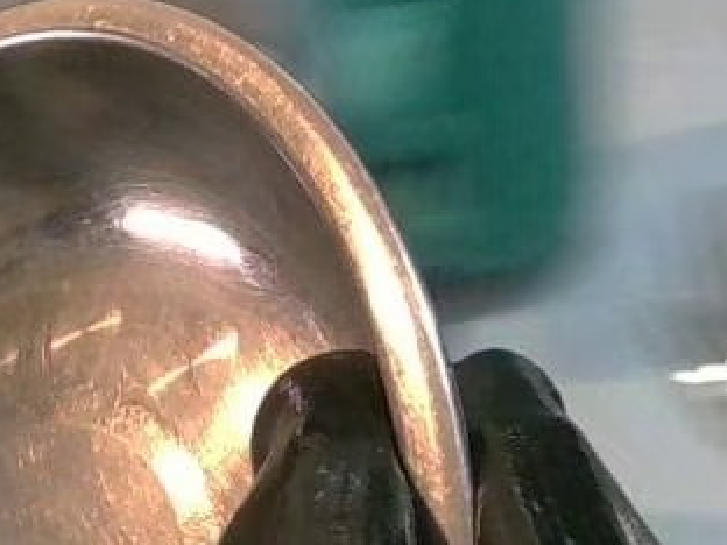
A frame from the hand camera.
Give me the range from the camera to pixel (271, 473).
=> About 2.9 in
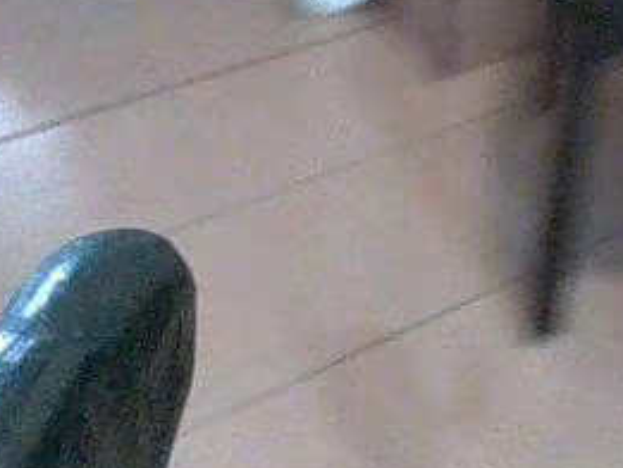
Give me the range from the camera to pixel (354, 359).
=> About 39.8 in
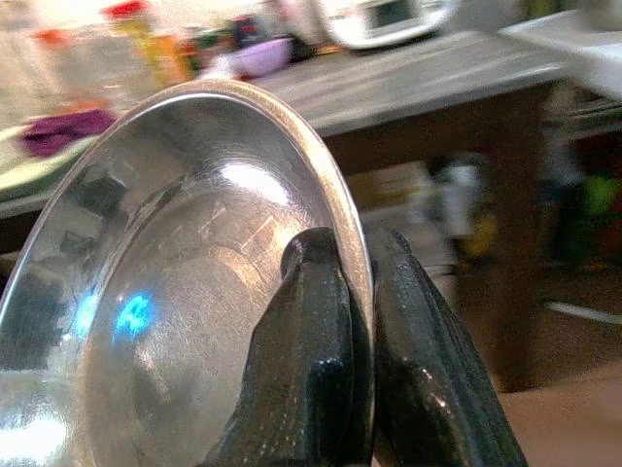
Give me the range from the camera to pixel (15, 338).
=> About 6.4 in
